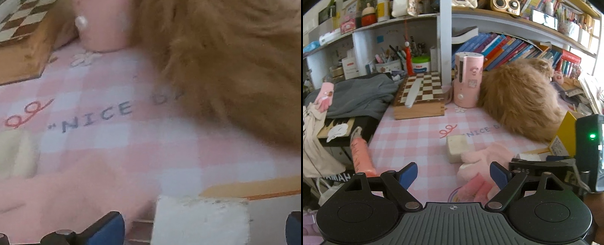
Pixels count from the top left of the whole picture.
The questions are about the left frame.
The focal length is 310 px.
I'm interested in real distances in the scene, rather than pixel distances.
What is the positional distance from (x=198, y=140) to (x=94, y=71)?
152 millimetres

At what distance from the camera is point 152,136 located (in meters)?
0.247

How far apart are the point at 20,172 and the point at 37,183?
0.027 metres

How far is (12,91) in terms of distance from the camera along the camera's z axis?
1.099ft

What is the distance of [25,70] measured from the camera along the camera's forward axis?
0.337 m

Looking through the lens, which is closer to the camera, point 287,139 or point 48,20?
point 287,139

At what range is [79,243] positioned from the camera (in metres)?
0.096

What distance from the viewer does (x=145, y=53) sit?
1.120ft

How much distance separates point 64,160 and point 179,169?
3.67 inches

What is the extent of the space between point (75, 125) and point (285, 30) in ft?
0.614

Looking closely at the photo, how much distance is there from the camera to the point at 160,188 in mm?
211

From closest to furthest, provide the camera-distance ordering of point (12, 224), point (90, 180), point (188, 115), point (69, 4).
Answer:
point (12, 224)
point (90, 180)
point (188, 115)
point (69, 4)

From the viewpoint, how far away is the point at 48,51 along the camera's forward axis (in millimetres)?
367

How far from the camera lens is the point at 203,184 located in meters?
0.207

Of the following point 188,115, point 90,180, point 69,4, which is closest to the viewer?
point 90,180

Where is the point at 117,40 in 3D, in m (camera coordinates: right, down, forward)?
(-0.039, -0.092, 0.348)

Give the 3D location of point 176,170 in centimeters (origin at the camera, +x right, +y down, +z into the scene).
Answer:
(1.8, 3.3, 22.0)

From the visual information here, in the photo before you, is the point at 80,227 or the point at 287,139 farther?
the point at 287,139

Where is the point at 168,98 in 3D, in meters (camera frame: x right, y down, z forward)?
(0.016, -0.021, 0.279)

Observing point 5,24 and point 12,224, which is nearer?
point 12,224

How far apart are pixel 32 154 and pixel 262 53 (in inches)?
7.34

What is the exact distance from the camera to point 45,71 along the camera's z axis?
1.154ft

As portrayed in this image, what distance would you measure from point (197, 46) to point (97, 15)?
151 mm
